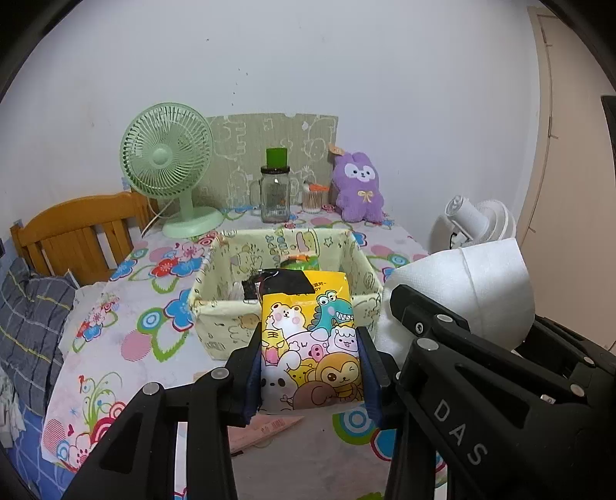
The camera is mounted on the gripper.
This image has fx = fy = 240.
Q: The surface at (366, 457) is how far from the camera?
A: 16.9 centimetres
Q: Between the yellow cartoon packet near (310, 338) and the pink flat packet near (265, 429), which is further from where the shot was taken?
A: The pink flat packet
Q: From this vantage point, how far off is the surface at (308, 97)?
A: 53.7 centimetres
Q: Which is at less depth: the surface at (475, 161) or the surface at (265, 174)?
A: The surface at (265, 174)
Q: Estimate the distance between the camera and the surface at (372, 373).
A: 7.6 centimetres
